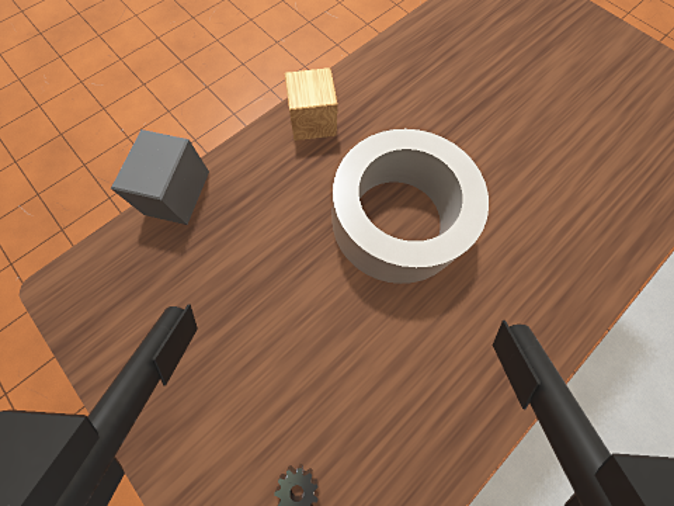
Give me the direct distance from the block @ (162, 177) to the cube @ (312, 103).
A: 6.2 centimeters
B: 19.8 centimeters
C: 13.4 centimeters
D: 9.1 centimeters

C

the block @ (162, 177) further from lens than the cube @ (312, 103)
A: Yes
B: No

B

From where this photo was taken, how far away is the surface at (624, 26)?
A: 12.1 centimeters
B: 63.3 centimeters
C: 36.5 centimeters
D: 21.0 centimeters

C

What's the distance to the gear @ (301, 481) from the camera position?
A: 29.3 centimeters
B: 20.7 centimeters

B

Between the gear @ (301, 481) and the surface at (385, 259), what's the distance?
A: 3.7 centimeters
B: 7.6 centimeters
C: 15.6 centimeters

C

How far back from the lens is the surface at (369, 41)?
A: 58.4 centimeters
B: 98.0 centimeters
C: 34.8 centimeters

C

